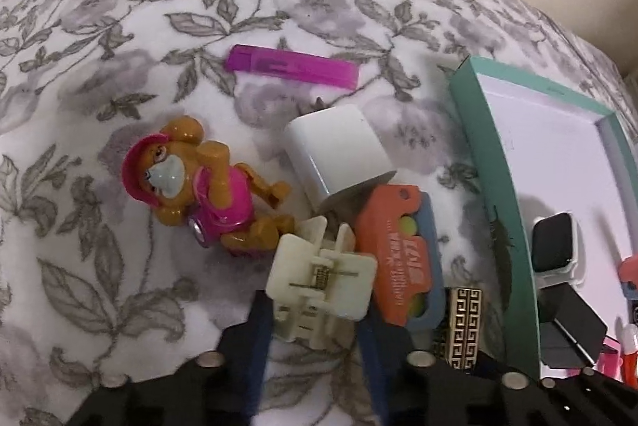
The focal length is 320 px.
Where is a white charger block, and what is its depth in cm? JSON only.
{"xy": [336, 155], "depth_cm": 14.2}
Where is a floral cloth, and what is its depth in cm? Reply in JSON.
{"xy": [39, 284], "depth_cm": 12.2}
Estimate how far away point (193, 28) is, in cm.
18.5
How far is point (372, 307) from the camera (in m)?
0.106
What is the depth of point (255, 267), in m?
0.146
